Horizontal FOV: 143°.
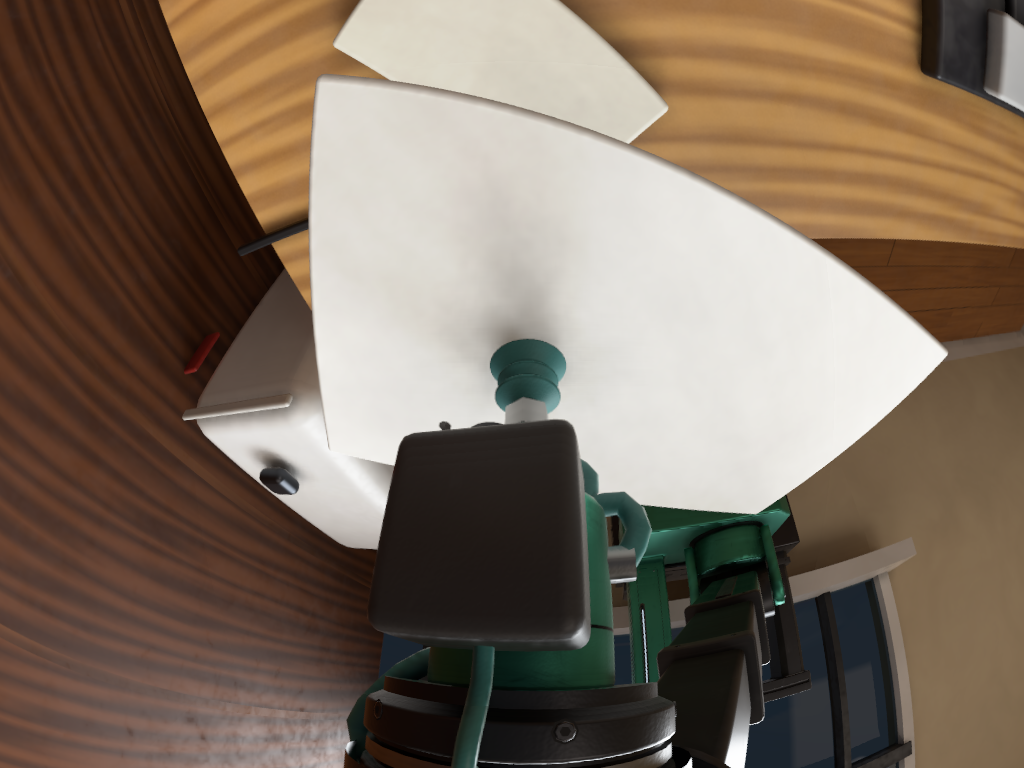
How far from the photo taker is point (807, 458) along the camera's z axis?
6.94 inches

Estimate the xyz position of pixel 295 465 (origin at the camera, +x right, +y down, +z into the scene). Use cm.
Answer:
(-35.1, 13.2, 59.4)

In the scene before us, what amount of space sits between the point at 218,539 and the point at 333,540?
39.4 cm

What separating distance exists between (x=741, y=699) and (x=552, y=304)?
0.241 m

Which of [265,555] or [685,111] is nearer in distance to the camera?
[685,111]

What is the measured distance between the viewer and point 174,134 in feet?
1.681

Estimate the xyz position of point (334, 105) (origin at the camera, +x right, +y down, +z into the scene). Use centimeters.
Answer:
(-4.0, -6.3, 7.2)

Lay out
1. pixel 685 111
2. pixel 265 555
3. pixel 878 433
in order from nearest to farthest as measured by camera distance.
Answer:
pixel 685 111
pixel 265 555
pixel 878 433

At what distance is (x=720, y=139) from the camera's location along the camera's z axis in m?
0.316

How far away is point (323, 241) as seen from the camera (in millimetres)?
99

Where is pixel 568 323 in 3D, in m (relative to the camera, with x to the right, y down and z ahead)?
(0.017, -0.018, 0.119)

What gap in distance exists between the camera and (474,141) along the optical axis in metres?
0.080

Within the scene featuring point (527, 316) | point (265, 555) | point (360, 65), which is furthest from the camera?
point (265, 555)

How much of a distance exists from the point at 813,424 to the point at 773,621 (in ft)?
3.004

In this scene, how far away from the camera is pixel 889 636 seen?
0.718 meters

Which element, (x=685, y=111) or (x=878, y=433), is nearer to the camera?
(x=685, y=111)

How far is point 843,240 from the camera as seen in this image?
107.1 cm

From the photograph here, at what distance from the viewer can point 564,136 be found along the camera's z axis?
78mm

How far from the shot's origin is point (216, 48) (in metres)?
0.234

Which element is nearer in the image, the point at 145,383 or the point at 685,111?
the point at 685,111

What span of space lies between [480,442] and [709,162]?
1.340ft

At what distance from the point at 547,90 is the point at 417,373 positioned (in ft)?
0.910

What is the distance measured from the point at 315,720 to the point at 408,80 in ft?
3.986
